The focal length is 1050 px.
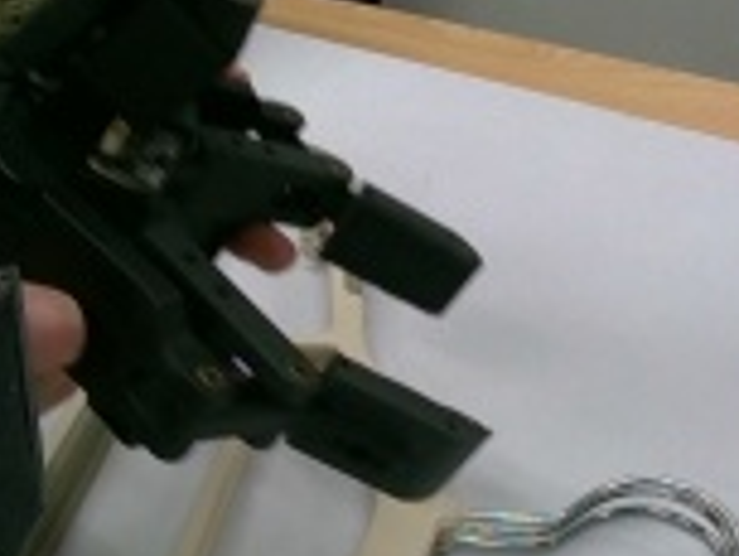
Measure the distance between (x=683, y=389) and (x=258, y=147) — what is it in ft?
0.537

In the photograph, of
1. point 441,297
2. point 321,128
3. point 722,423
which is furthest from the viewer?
point 321,128

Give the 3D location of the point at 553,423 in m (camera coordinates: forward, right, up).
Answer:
(0.334, 0.059, -0.046)

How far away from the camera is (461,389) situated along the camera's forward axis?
35.3 cm

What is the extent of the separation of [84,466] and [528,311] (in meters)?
0.162

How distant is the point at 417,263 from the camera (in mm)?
289

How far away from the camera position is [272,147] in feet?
0.886

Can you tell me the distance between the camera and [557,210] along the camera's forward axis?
436mm

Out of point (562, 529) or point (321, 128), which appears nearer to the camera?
point (562, 529)

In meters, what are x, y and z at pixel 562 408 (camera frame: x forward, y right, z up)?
(0.339, 0.063, -0.042)

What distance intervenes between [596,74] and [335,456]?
40.7 centimetres

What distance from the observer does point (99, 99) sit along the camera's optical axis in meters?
0.230

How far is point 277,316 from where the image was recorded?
0.402m

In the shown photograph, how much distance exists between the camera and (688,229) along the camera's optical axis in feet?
1.352

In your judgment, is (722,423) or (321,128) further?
(321,128)

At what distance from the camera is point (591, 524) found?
11.72 inches

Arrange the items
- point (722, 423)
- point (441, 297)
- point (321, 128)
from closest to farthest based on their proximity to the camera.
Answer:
point (441, 297) → point (722, 423) → point (321, 128)

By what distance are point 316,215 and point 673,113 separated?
32.0 cm

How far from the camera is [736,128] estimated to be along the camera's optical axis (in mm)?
518

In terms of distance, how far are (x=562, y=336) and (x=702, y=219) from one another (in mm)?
94

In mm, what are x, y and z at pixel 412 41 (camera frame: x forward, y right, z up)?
(645, 28, 147)

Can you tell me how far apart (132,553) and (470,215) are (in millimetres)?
202
